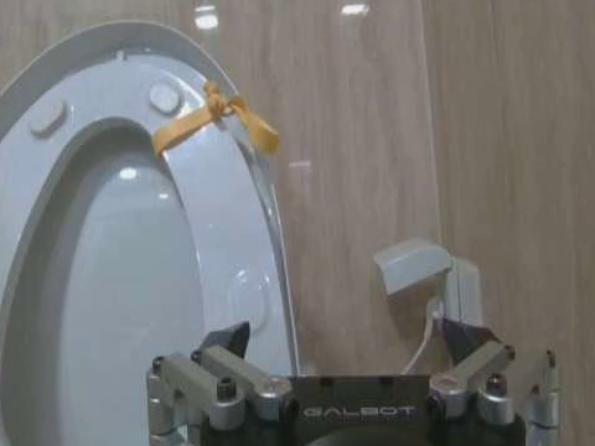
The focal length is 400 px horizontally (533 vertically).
Of the point at [299, 0] and the point at [58, 255], the lower depth value goes to the point at [58, 255].
Of the point at [381, 292] and the point at [528, 174], the lower depth value goes to the point at [528, 174].
Of the point at [554, 170] and the point at [365, 135], the lower depth value goes to the point at [554, 170].
From the look of it, the point at [9, 146] is forty-seven centimetres from the camera.
The 3D distance between the point at [554, 170] and the point at [299, 0] comes to fifty-one centimetres.
